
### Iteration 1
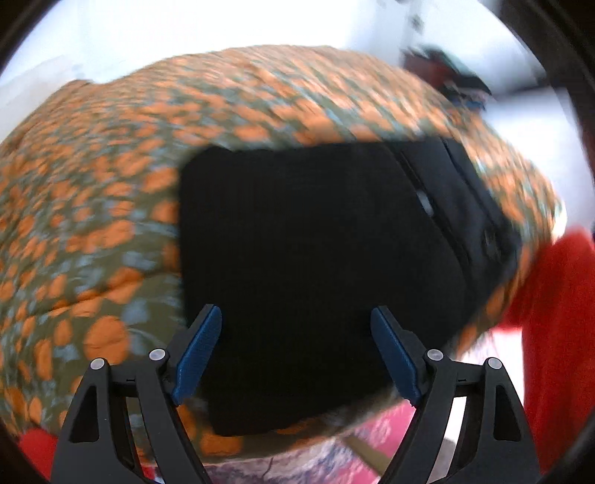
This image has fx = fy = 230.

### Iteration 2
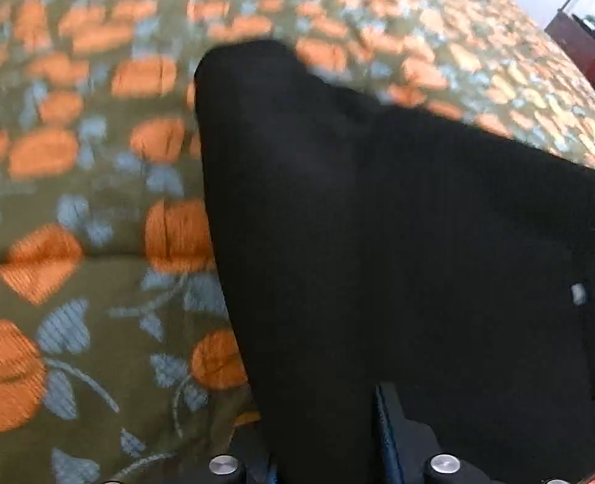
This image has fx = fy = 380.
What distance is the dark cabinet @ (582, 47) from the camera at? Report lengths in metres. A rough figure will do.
1.35 metres.
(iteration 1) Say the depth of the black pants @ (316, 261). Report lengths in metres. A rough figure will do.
0.19 metres.
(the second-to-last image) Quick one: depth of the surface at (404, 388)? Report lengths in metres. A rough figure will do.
0.06 metres.
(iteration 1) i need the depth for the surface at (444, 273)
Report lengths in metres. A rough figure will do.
0.17 metres.
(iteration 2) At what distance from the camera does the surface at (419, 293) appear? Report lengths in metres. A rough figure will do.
0.15 metres.
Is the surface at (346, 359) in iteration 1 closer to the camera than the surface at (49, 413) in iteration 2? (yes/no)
No.
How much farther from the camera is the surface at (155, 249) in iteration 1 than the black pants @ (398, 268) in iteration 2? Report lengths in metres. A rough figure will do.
0.05 metres.
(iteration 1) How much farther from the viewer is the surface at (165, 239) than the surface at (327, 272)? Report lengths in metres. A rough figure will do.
0.03 metres.
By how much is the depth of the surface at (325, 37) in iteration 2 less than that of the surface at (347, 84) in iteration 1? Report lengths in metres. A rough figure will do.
0.17 metres.
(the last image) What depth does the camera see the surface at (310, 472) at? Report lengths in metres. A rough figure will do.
0.08 metres.
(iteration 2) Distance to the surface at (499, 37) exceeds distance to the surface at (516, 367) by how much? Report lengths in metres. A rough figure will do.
0.41 metres.
